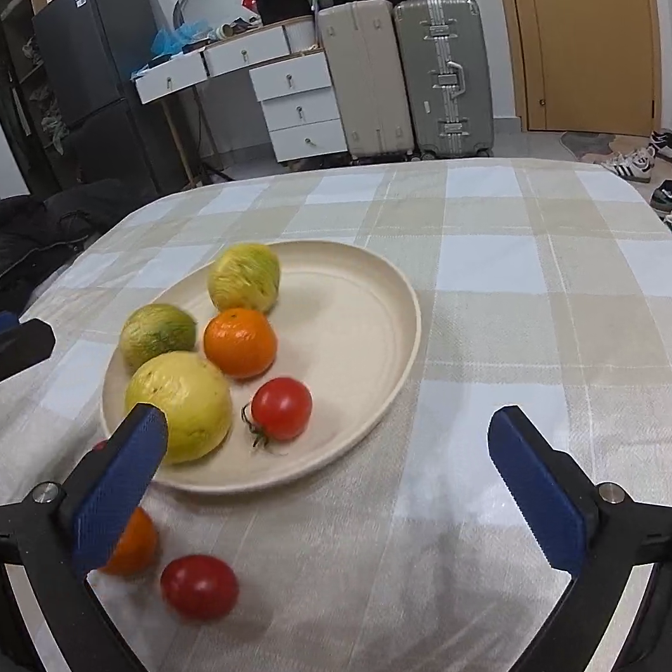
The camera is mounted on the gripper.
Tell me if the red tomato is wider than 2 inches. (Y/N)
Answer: N
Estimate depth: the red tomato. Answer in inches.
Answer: 7.3 inches
